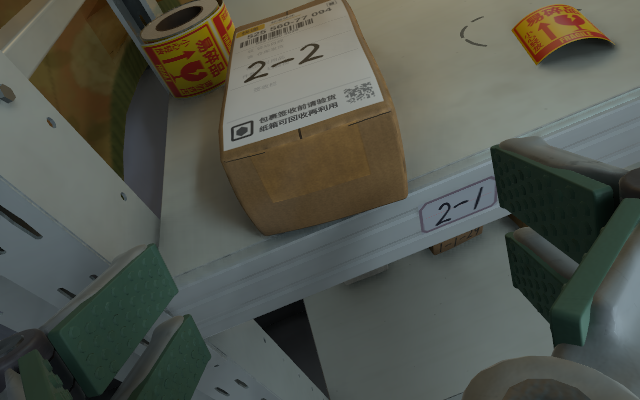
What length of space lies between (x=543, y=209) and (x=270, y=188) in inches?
4.24

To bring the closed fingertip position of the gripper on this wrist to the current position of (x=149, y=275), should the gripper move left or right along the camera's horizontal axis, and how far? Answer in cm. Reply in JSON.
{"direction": "left", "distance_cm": 6.0}

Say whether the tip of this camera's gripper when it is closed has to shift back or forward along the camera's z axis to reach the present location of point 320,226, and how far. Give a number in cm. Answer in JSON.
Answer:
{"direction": "forward", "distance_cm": 6.2}

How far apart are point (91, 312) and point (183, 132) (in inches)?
8.77

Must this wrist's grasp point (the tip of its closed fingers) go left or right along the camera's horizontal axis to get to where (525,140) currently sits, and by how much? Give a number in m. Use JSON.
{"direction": "right", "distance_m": 0.052}

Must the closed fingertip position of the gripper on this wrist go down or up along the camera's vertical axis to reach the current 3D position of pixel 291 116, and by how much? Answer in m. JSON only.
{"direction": "up", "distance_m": 0.057}

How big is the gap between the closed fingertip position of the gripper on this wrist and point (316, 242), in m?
0.07

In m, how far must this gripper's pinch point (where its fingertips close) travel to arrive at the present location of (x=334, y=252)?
0.07

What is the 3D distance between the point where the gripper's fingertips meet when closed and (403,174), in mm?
63

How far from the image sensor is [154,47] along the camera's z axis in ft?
0.98

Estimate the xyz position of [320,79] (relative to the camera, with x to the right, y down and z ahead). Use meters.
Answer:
(0.000, -0.056, 0.173)

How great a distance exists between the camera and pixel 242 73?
0.20 m

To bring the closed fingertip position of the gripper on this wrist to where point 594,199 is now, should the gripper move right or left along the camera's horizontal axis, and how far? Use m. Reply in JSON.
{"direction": "right", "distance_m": 0.047}

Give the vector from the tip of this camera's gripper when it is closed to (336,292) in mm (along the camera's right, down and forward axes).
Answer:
(23, 135, 501)

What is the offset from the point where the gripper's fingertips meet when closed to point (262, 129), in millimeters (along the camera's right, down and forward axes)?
(-30, -52, 32)

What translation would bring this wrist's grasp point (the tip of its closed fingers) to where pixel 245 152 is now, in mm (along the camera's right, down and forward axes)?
(-36, -41, 27)

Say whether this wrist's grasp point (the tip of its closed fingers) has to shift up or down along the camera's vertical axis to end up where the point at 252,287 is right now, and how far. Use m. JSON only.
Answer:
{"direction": "down", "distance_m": 0.026}

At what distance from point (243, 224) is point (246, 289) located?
1.40 inches

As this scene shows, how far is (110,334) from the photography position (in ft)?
0.32

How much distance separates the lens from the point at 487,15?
283 millimetres
